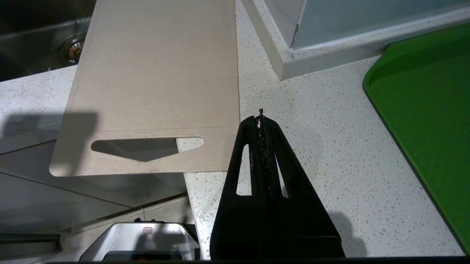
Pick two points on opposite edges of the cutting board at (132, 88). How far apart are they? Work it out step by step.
Real span ~ 25.0 cm
Edge pixels: (71, 88), (237, 88)
Span in the image = 237 - 71 = 166 px
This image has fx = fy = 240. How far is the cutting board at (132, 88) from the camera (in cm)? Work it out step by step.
Depth = focal length * real span / span in the image = 240 * 25.0 / 166 = 36.1 cm
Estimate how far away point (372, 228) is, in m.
0.262
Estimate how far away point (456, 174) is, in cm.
28.2
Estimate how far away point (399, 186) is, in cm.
28.2
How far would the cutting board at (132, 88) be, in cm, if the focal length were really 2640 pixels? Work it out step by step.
Depth = focal length * real span / span in the image = 2640 * 25.0 / 166 = 397.6 cm
